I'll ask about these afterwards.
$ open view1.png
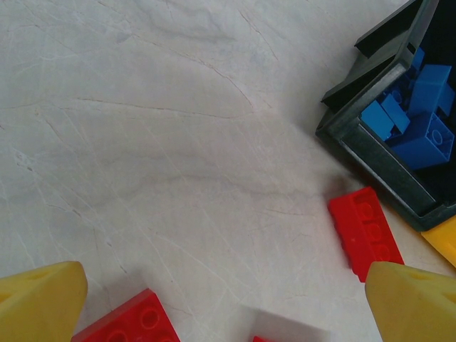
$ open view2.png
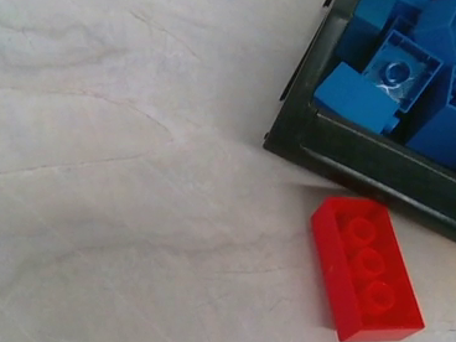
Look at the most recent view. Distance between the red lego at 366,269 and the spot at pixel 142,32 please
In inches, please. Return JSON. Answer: {"result_in": 7.0}
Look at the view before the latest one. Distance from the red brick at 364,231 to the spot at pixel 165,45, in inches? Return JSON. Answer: {"result_in": 7.5}
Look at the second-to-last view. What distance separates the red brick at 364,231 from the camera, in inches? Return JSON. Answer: {"result_in": 7.7}
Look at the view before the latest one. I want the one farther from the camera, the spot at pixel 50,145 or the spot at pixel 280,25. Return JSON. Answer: {"result": "spot at pixel 280,25"}
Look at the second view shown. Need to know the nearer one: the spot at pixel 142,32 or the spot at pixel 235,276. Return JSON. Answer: {"result": "spot at pixel 235,276"}
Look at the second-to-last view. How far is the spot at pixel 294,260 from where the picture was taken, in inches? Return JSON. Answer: {"result_in": 7.7}
